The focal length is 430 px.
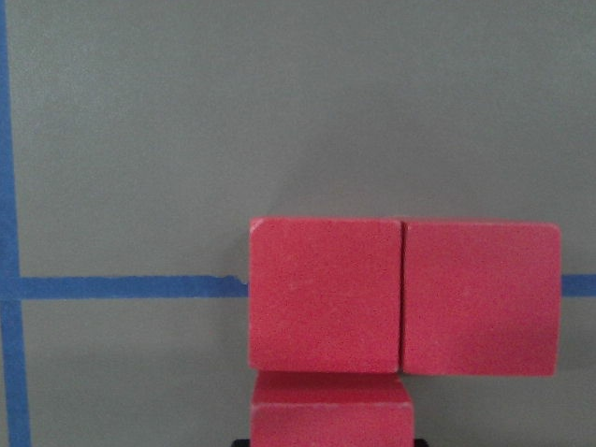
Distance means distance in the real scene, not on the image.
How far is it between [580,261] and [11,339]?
255 mm

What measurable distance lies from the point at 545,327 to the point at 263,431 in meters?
0.096

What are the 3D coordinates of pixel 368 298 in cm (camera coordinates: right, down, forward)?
(2.3, 2.5, 14.2)

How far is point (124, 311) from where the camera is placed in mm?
192

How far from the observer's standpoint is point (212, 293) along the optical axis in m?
0.192

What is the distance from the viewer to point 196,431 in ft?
0.643

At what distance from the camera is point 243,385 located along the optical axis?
19.5cm

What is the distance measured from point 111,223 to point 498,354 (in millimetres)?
161

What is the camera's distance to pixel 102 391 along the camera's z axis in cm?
19.5

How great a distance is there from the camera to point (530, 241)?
0.460 ft

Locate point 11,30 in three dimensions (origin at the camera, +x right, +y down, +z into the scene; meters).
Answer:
(-0.123, -0.083, 0.185)

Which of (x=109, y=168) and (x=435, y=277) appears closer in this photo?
(x=435, y=277)

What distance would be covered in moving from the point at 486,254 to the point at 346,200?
66 millimetres

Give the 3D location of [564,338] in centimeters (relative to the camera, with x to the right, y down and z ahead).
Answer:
(11.9, 5.1, 19.2)

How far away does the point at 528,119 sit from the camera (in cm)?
18.7

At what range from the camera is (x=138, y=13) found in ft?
0.607

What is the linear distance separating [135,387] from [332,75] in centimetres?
16.3

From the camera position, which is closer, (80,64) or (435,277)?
(435,277)

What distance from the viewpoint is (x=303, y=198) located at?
7.46 inches

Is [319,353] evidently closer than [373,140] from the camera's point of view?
Yes
